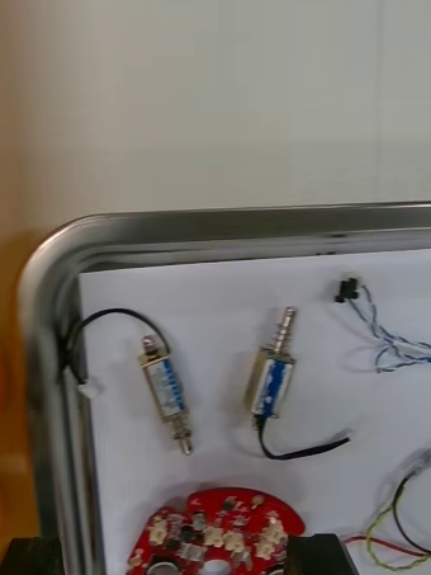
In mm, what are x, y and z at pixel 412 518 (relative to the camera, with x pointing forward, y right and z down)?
(281, 111, 130)

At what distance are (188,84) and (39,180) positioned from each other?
0.251 feet

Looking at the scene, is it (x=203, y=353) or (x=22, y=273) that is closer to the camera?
(x=22, y=273)

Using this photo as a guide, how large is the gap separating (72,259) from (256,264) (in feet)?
0.285

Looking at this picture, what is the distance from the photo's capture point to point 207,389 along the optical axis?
24.0cm

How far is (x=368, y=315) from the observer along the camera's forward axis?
0.256 metres

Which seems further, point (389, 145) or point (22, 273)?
point (389, 145)

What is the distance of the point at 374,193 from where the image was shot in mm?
249

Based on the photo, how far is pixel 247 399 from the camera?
242 mm

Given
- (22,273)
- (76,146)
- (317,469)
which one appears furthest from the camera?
(317,469)

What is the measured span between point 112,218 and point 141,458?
0.390 feet

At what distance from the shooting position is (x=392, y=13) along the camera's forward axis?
0.239m

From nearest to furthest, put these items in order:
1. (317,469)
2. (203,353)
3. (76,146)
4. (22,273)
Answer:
(22,273), (76,146), (203,353), (317,469)

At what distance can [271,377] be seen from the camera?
0.237 meters

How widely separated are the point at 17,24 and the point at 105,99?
0.045 meters

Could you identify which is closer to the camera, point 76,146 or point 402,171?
point 76,146

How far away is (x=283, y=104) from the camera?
23.2cm

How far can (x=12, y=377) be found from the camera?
21.6cm

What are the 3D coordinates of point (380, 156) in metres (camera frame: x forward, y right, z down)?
(0.247, 0.078, -0.062)

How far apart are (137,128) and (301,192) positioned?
80mm

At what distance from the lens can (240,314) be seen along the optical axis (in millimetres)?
239

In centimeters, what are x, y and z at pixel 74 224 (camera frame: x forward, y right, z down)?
(19.0, -5.5, -2.4)

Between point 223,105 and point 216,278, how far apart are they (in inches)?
3.01
